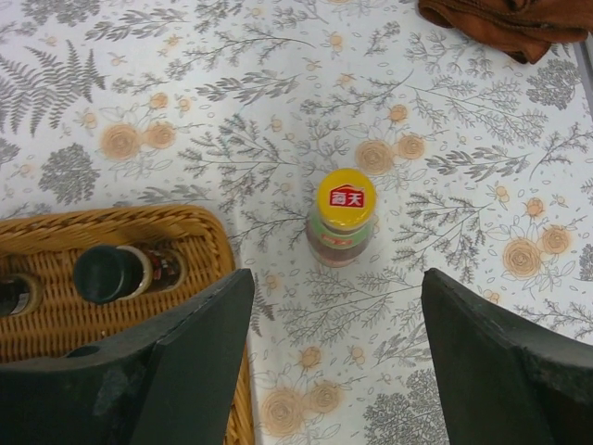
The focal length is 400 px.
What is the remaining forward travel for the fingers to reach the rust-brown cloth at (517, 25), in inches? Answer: 13.8 in
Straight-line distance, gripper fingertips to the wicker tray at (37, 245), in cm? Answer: 34.3 cm
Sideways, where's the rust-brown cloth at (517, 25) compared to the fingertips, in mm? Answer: Right 191 mm
